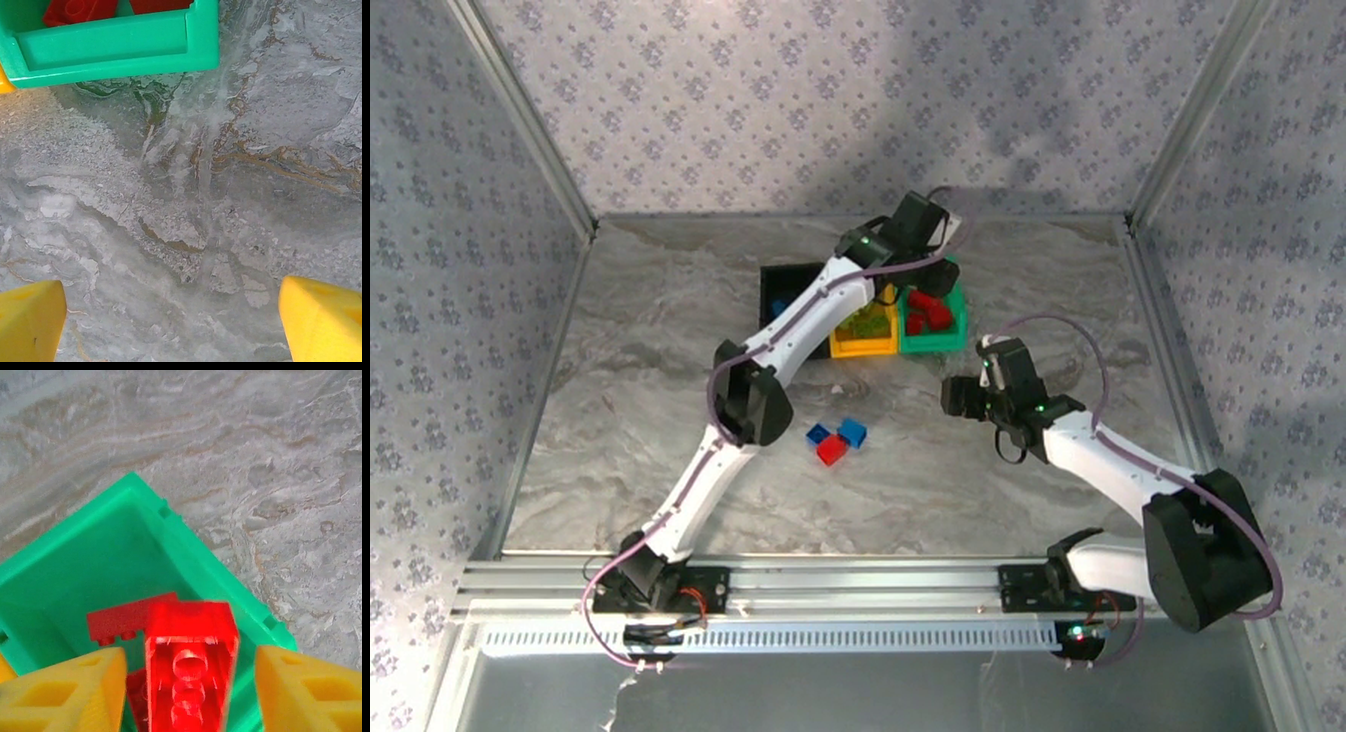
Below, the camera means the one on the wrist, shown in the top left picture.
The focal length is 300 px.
Input: If I'm looking through this camera, how far away is the green bin at [109, 46]?
Output: 6.0 in.
Input: If I'm looking through this camera, how far away is the surface at [138, 117]?
Output: 7.2 in.
Input: If I'm looking through this camera, how far away is the surface at [41, 256]?
Output: 6.8 in.
Input: If I'm looking through this camera, how far away is the surface at [262, 265]?
Output: 5.9 in.
Input: If I'm looking through this camera, how far away is the surface at [97, 333]?
Output: 6.2 in.
Input: If I'm looking through this camera, how far away is the surface at [8, 191]?
Output: 7.4 in.
Input: i need the depth for the surface at [188, 86]
Output: 7.1 in.
Input: Depth to the surface at [79, 56], please.
Output: 6.1 in.
